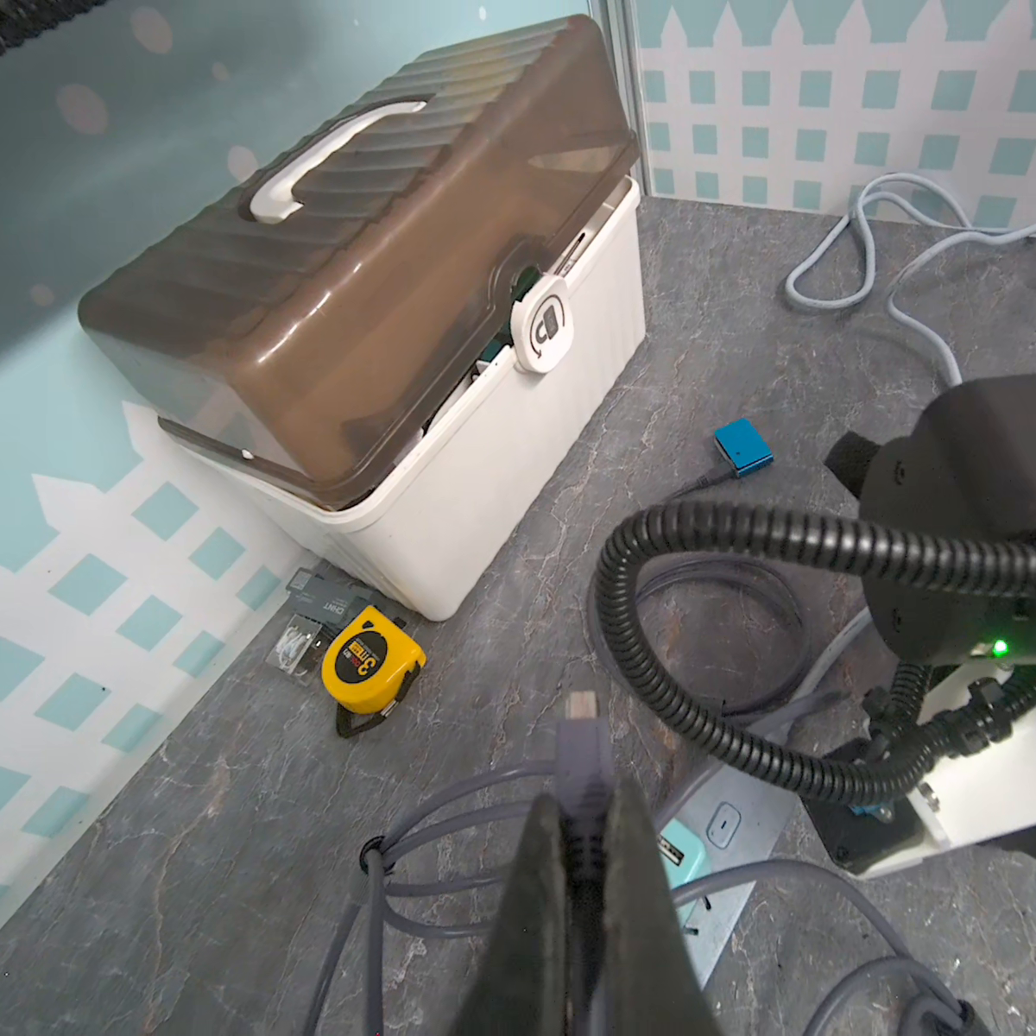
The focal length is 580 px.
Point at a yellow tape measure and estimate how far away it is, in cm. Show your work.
Location: (375, 660)
Edges: (329, 647), (396, 703)
Apparent size = sqrt((396 - 329)^2 + (703 - 647)^2) = 87 px
Physical size ≈ 5.8 cm
Distance = focal length * physical size / apparent size = 580 * 5.8 / 87 = 38.7 cm
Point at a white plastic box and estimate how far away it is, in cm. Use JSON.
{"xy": [420, 537], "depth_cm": 33.9}
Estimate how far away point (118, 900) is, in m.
0.342
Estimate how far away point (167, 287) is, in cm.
28.9
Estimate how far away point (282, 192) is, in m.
0.332
